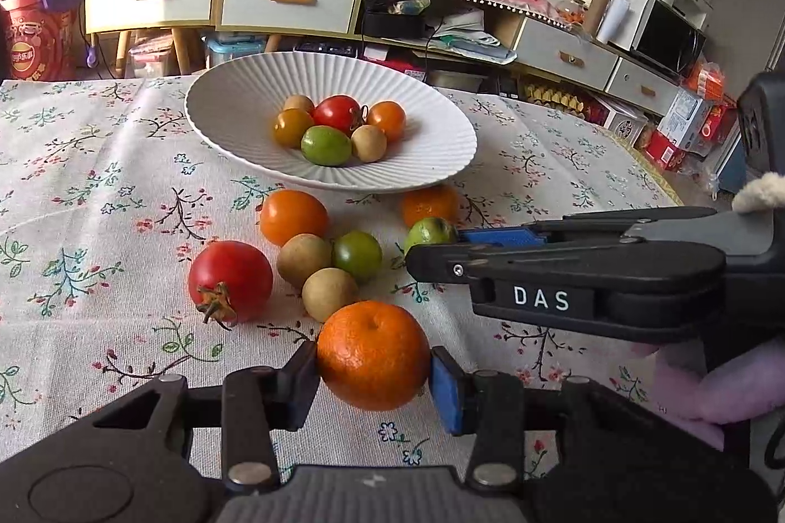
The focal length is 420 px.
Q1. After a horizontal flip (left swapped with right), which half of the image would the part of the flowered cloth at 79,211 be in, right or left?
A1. right

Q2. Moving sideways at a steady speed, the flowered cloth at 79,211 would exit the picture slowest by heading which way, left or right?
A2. right

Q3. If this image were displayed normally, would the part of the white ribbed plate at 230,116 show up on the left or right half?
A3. left

